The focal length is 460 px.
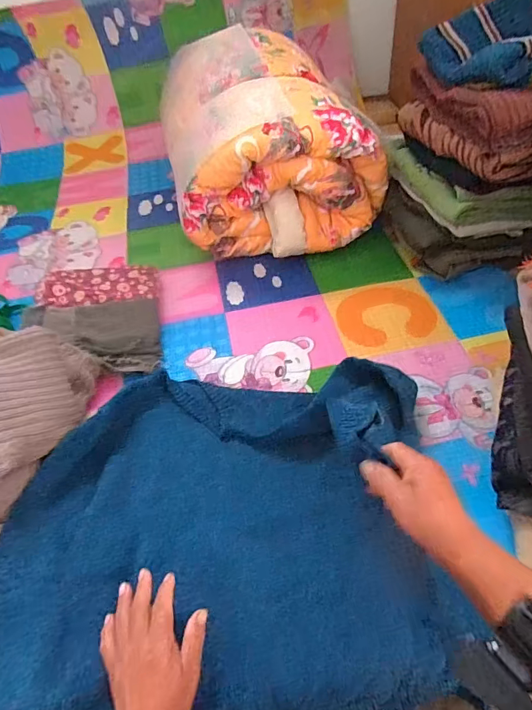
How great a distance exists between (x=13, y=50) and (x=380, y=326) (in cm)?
152.9

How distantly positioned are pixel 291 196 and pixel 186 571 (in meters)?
0.734

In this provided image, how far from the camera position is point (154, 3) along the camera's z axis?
4.664 ft

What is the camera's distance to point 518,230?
88.6cm

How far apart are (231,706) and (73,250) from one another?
1.019 metres

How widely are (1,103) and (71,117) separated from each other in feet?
0.754

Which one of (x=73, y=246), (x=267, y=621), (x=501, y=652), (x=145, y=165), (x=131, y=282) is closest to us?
(x=501, y=652)

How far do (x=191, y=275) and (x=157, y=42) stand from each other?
0.984 metres

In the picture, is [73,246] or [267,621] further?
[73,246]

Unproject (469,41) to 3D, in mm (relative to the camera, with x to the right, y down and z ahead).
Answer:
(353, -545, 801)

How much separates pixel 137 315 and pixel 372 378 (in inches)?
19.43

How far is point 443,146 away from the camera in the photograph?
840mm

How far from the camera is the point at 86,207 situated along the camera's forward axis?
4.265 feet

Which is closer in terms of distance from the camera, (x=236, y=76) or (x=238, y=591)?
(x=238, y=591)

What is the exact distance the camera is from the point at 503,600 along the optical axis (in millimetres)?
351

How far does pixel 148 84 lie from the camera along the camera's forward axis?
58.97 inches

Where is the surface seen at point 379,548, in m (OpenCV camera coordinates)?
(0.138, 0.237, 0.564)

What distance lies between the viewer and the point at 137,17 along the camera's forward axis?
144.9cm

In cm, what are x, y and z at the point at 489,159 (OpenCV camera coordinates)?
(35.3, -31.0, 72.9)

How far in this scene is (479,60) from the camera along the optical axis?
718mm

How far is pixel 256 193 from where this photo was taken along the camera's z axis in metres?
0.958

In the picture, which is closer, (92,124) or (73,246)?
(73,246)

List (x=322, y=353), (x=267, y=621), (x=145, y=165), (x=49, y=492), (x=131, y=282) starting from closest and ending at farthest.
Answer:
1. (x=267, y=621)
2. (x=49, y=492)
3. (x=322, y=353)
4. (x=131, y=282)
5. (x=145, y=165)
